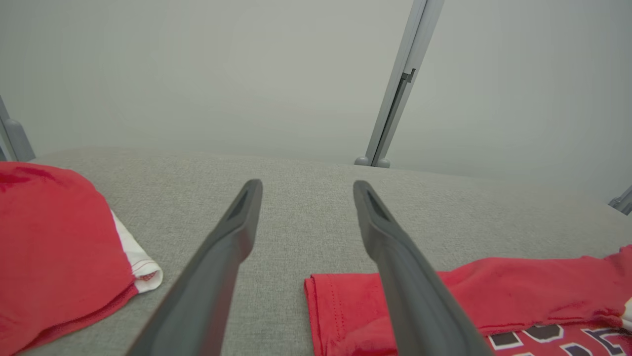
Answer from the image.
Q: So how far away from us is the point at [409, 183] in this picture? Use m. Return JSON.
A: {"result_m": 0.383}
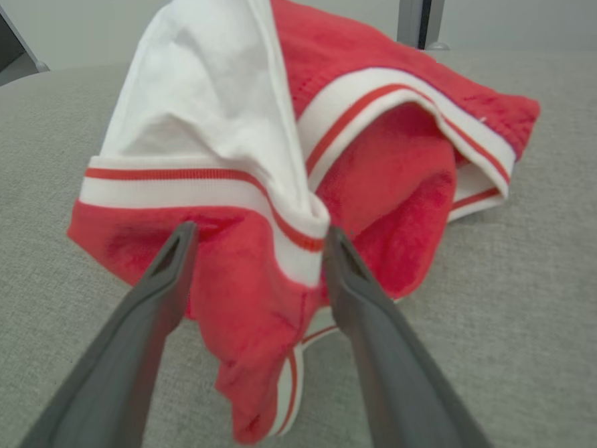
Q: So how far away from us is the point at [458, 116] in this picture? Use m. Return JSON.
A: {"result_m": 0.130}
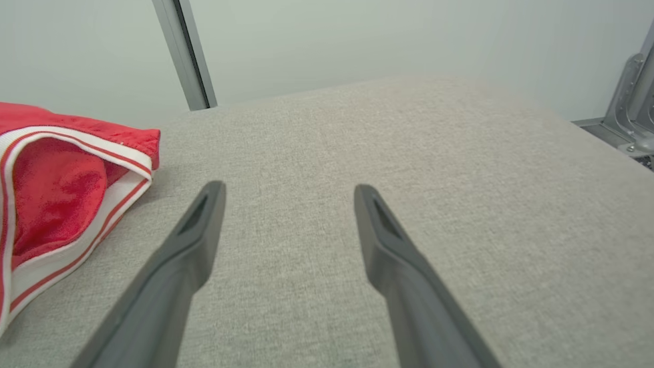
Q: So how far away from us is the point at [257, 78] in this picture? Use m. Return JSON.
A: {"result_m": 0.677}
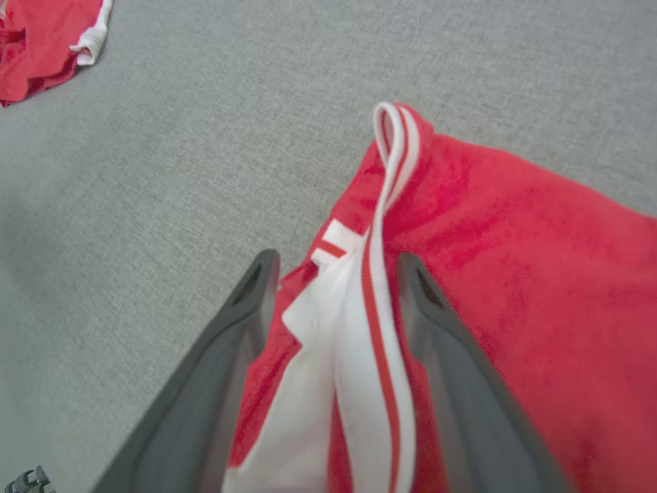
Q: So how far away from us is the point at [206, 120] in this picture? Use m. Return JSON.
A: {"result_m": 0.195}
